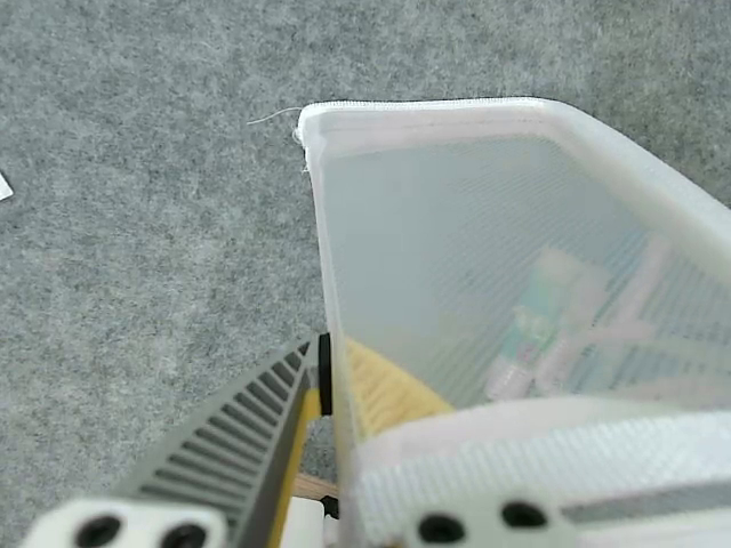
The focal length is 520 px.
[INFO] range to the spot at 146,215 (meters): 0.228
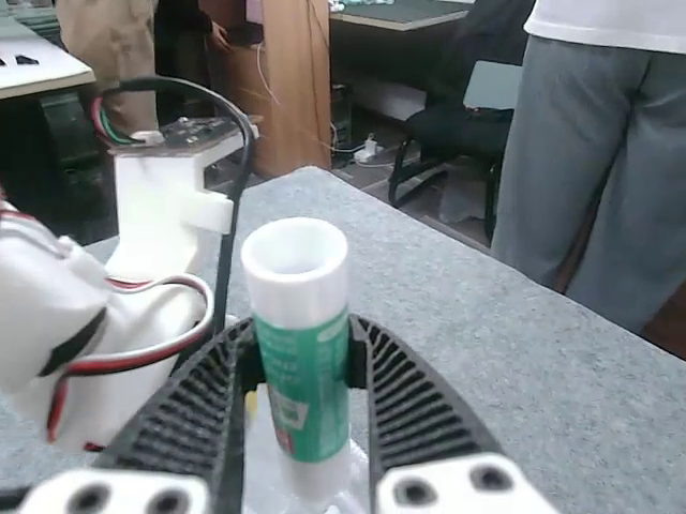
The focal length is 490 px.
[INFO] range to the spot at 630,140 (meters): 0.671
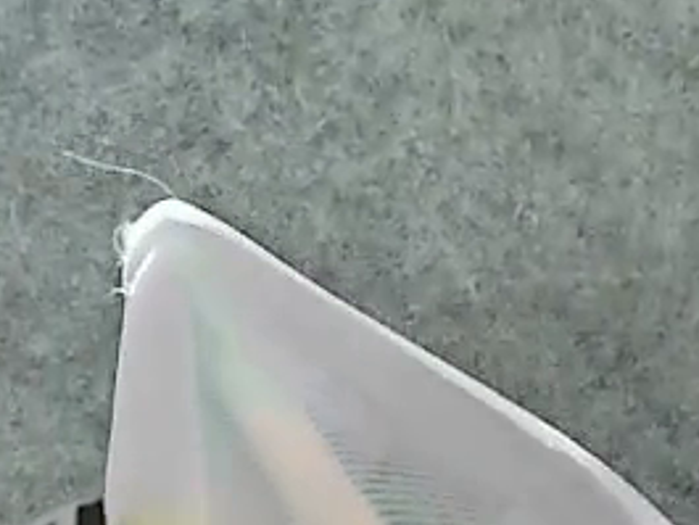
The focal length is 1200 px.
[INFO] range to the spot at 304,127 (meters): 0.289
